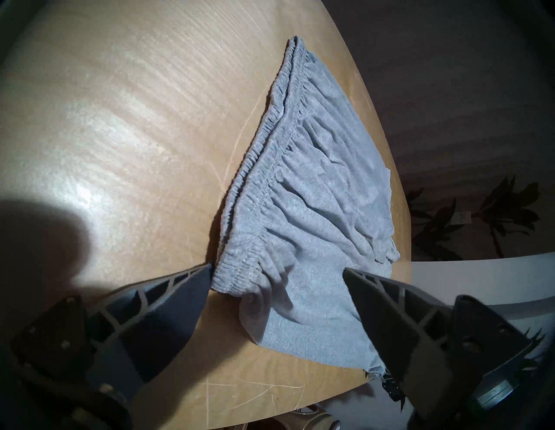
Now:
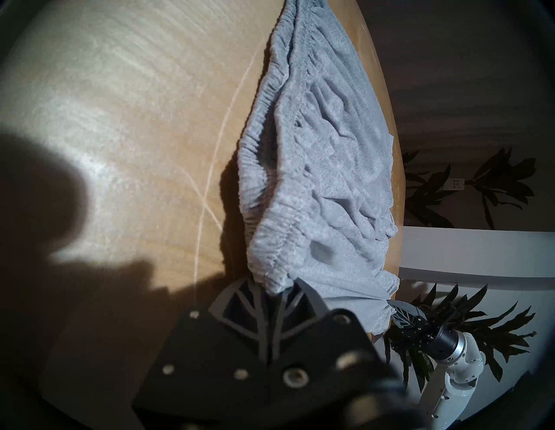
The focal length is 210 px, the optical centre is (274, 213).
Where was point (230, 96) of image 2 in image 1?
[242, 124]
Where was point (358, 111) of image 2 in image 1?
[347, 143]
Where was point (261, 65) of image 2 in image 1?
[264, 106]
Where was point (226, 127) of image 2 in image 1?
[239, 143]
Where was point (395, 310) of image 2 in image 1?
hidden
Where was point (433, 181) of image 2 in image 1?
[440, 217]
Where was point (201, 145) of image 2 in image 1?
[222, 152]
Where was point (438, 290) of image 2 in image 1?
hidden
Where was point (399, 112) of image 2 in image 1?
[400, 152]
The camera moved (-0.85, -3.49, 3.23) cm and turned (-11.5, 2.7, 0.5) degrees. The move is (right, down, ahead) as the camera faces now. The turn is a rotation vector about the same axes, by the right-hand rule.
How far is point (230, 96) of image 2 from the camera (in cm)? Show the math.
Same point in image 1: (242, 124)
Lens distortion: small
Corrected for the turn = (242, 124) rotated by (11.5, -2.7, -0.5) degrees = (226, 68)
Disparity in y = 68 - 96 = -28 px
Pixels from centre = 68 - 213 = -145 px
Depth = (focal length * move down - pixels from centre * move ahead) / disparity = (210 * (-3.49) - (-145) * 3.23) / (-28) = (-732.9 - (-468.35)) / (-28) = -264.55 / (-28) = 9.4 cm
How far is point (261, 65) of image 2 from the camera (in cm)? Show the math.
Same point in image 1: (264, 106)
Lens distortion: too large to triangulate
Estimated depth: about 11.4 cm
